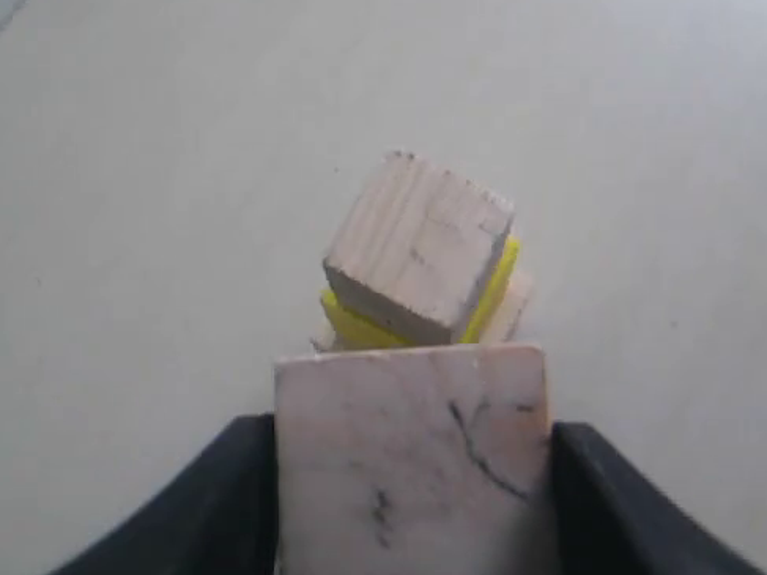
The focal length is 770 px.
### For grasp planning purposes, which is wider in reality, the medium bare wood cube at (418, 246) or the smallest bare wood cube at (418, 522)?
The medium bare wood cube

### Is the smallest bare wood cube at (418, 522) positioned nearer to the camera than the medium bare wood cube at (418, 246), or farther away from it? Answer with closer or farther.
Closer

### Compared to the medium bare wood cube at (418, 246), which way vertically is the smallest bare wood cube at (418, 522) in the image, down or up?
Down

